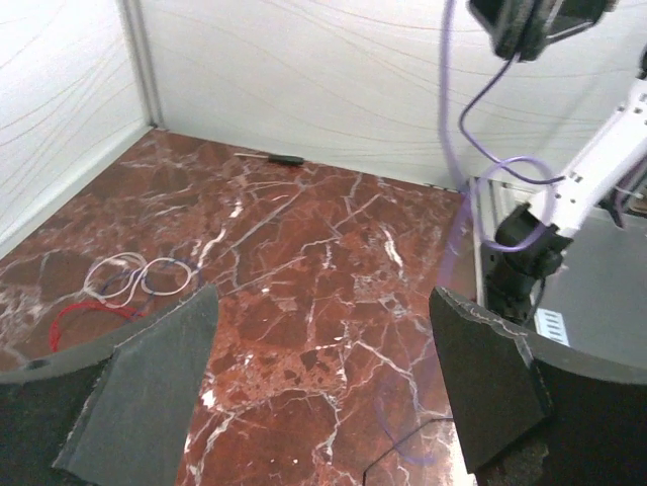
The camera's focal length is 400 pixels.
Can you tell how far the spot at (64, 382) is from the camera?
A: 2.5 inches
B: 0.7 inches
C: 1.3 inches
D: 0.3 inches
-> A
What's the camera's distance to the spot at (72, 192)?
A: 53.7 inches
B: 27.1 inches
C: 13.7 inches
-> B
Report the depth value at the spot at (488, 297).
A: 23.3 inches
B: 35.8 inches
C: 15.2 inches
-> A
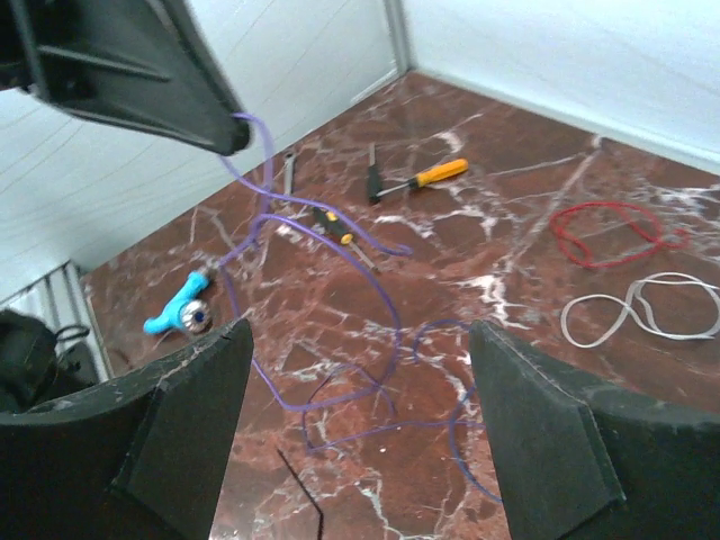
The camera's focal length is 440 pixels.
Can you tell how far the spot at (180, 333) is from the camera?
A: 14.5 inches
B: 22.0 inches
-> B
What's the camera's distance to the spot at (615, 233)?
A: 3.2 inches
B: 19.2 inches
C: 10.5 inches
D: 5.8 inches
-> B
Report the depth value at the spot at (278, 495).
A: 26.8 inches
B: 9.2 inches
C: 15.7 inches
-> C
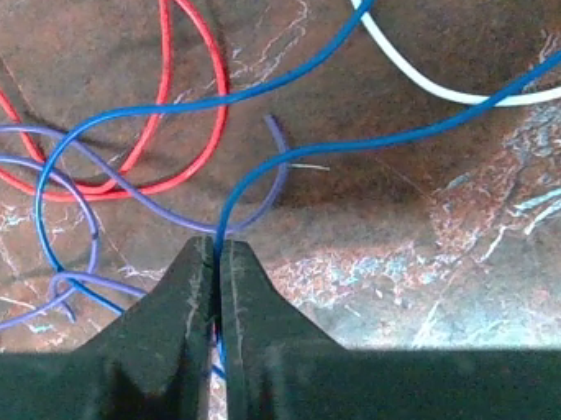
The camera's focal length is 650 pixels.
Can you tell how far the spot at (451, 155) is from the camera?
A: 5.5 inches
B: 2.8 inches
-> A
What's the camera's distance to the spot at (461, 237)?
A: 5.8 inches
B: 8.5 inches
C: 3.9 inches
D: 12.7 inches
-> A
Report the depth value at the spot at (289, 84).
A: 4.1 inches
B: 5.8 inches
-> B
